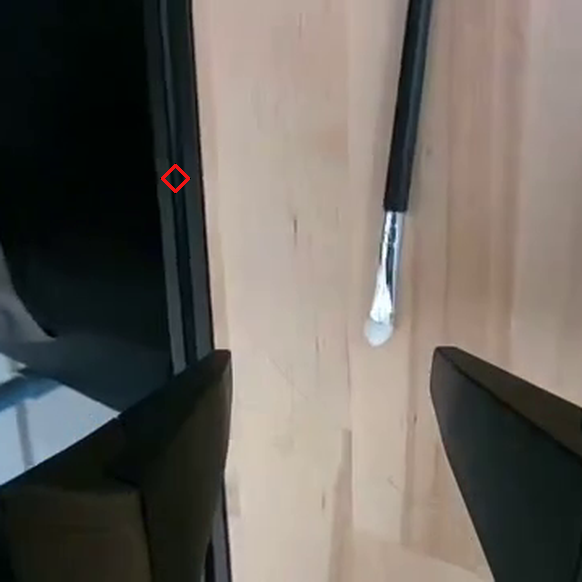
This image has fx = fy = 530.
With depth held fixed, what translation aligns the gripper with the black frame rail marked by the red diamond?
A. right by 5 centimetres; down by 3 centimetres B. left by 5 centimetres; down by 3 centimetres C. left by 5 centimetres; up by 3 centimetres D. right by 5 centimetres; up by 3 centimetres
C
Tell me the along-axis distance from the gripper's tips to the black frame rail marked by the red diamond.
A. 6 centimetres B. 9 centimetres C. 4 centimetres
B
